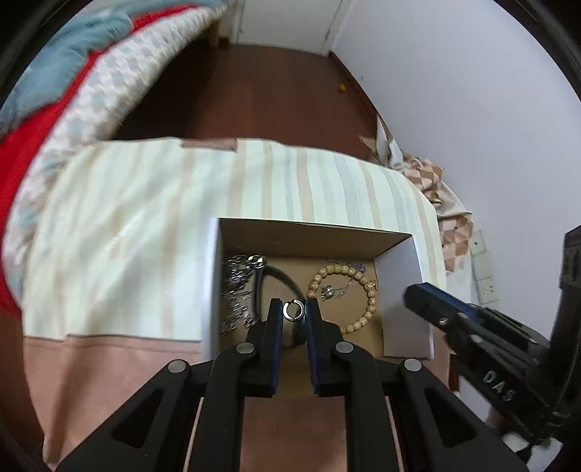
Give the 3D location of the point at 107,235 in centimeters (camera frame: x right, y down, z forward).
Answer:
(-19.8, -1.2, 17.8)

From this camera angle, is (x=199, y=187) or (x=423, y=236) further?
(x=423, y=236)

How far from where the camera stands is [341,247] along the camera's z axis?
0.208 metres

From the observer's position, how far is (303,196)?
0.262m

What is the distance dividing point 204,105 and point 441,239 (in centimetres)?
120.3

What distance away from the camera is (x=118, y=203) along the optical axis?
0.194m

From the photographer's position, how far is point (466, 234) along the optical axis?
572 mm

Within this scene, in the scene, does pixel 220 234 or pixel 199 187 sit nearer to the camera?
pixel 220 234

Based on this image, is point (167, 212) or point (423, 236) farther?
point (423, 236)

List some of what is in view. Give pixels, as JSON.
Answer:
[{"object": "small silver ring", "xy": [292, 310]}, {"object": "wooden bead bracelet", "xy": [369, 289]}, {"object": "open white cardboard box", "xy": [399, 289]}]

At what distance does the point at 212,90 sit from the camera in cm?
97.2

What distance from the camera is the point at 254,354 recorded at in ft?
0.230

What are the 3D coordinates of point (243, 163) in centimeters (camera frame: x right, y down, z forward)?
(-5.9, -10.0, 25.4)

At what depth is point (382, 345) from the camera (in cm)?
21.6

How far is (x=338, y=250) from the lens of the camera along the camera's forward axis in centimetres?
21.6

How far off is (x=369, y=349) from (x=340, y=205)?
0.174 meters

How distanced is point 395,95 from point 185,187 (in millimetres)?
1278

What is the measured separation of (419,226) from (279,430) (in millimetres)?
314
